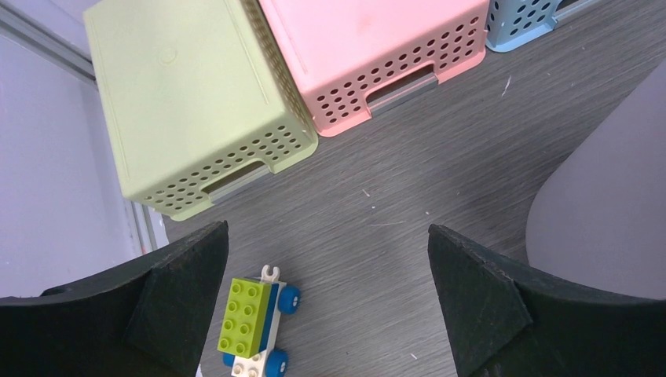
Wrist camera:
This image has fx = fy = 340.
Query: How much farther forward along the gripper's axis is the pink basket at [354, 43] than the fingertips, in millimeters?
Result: About 226 mm along the axis.
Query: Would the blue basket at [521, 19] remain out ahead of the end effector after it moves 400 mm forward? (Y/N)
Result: N.
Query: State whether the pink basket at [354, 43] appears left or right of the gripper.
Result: That's right.
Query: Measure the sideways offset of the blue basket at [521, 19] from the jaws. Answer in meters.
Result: Looks like 0.191 m to the right.
